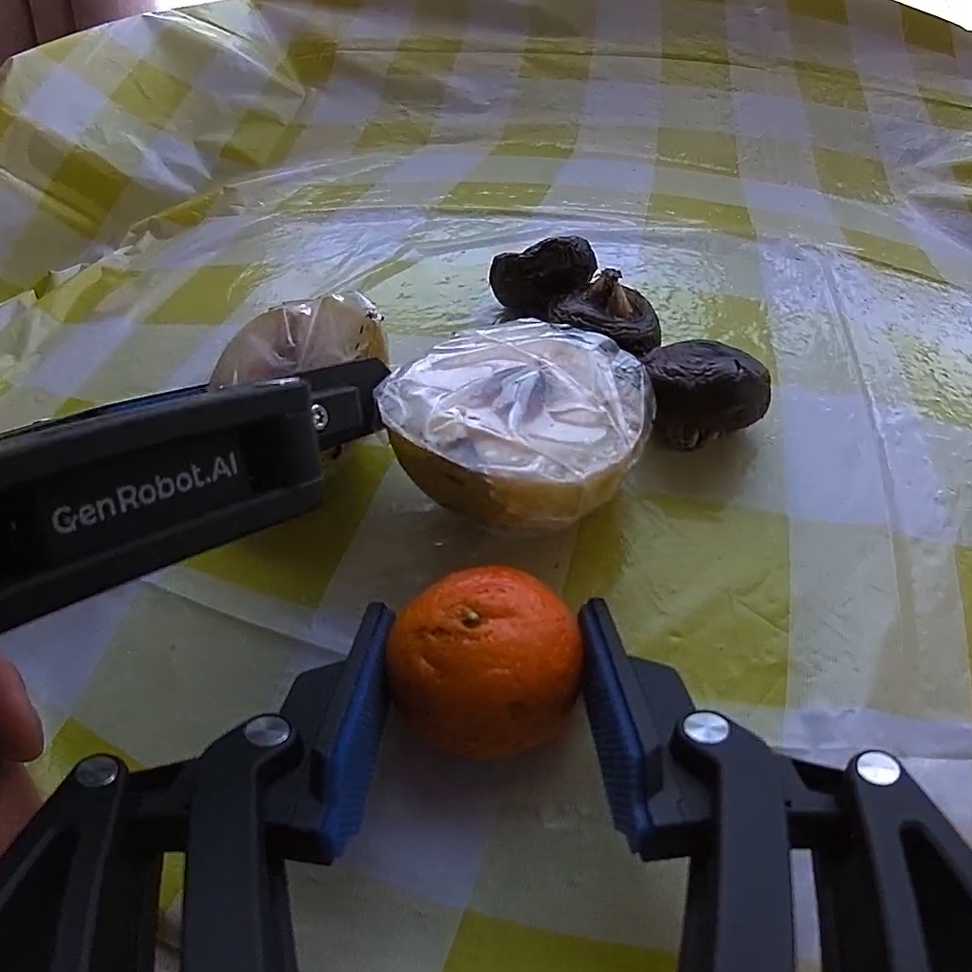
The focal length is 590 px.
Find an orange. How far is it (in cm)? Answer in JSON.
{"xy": [485, 658], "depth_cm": 9.6}
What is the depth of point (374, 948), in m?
0.09
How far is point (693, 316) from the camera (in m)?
0.21
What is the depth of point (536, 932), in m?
0.09
